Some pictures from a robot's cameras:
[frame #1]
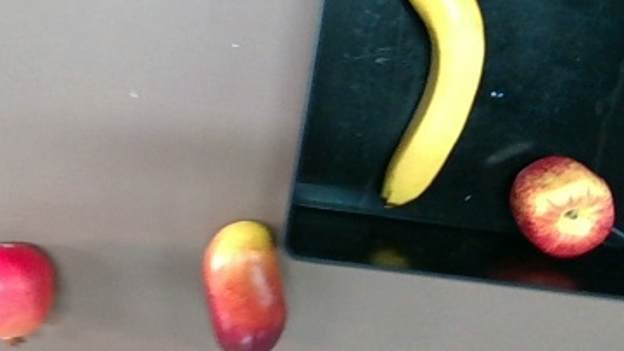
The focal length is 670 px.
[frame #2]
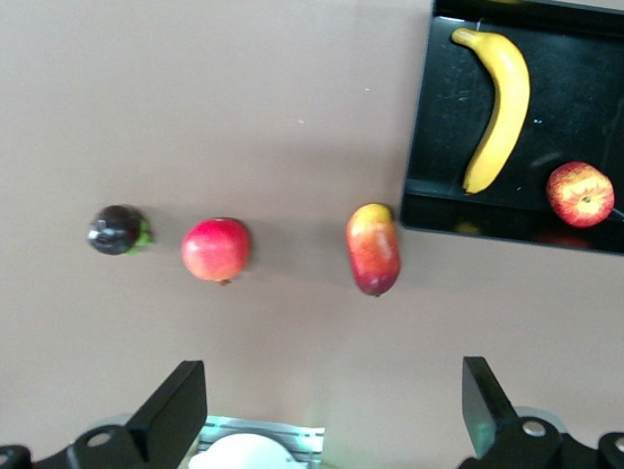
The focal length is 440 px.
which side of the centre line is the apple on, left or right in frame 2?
right
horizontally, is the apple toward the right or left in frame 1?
right
